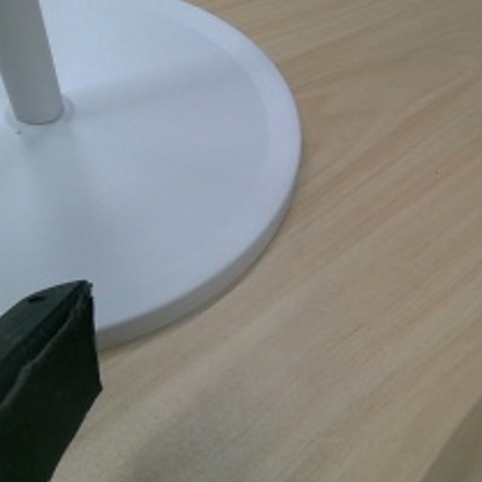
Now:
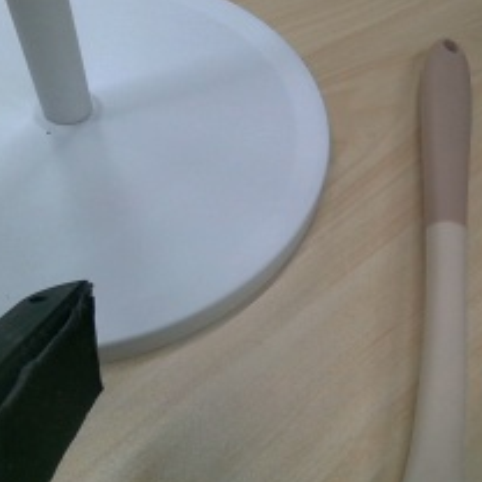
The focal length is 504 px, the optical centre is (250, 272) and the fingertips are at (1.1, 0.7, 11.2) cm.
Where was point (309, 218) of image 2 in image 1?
[279, 217]
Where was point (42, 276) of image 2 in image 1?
[12, 272]
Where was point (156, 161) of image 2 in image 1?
[127, 159]
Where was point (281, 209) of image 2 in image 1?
[251, 206]
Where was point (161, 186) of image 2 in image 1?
[132, 184]
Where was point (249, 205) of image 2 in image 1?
[219, 202]
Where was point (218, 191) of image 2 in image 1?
[189, 188]
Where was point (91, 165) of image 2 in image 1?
[62, 164]
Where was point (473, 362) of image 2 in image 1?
[446, 358]
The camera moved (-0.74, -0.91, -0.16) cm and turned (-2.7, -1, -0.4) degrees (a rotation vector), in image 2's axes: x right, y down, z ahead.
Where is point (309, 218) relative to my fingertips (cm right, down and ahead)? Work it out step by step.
Same point in image 1: (279, 217)
Lens distortion: small
Without the rotation = (279, 217) rotated by (2.7, 1, 0.4) degrees = (289, 193)
Shift in y = 193 − 218 = -25 px
Pixels from centre = 193 − 272 = -79 px
Depth = (focal length × move down − pixels from centre × move ahead) ÷ shift = (504 × (-0.91) − (-79) × (-0.16)) ÷ (-25) = (-458.64 − 12.64) ÷ (-25) = -471.28 ÷ (-25) = 18.9 cm
Right of the camera = (x − centre x) × depth ÷ focal length = (309 − 250) × 18.9 ÷ 504 = 2.2 cm
Down from the camera = (y − centre y) × depth ÷ focal length = (218 − 272) × 18.9 ÷ 504 = -2.0 cm
From the fingertips = (right, down, depth) − fingertips = (2.2, -2.0, 18.9) − (1.1, 0.7, 11.2) = (1.1, -2.7, 7.7) cm
Between the fingers? no
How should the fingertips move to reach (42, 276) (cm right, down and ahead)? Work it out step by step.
Same point in image 1: (12, 272)
Lens distortion: small
Without the rotation = (12, 272) rotated by (2.7, 1, 0.4) degrees = (22, 247)
Shift in y = 247 − 276 = -29 px
Pixels from centre = 247 − 272 = -25 px
Depth = (focal length × move down − pixels from centre × move ahead) ÷ shift = (504 × (-0.91) − (-25) × (-0.16)) ÷ (-29) = (-458.64 − 4) ÷ (-29) = -462.64 ÷ (-29) = 16.0 cm
Right of the camera = (x − centre x) × depth ÷ focal length = (42 − 250) × 16.0 ÷ 504 = -6.6 cm
Down from the camera = (y − centre y) × depth ÷ focal length = (276 − 272) × 16.0 ÷ 504 = 0.1 cm
From the fingertips = (right, down, depth) − fingertips = (-6.6, 0.1, 16.0) − (1.1, 0.7, 11.2) = (-7.7, -0.6, 4.8) cm
Between the fingers? no
